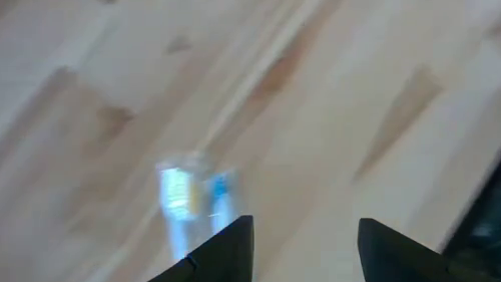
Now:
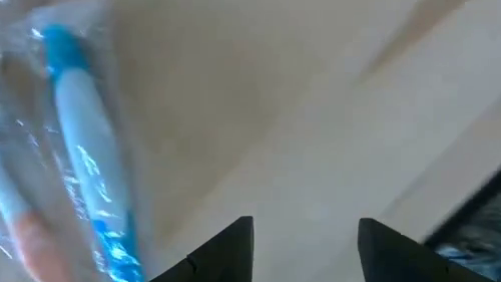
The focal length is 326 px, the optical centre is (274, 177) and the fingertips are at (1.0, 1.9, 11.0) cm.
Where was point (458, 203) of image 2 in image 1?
[441, 243]
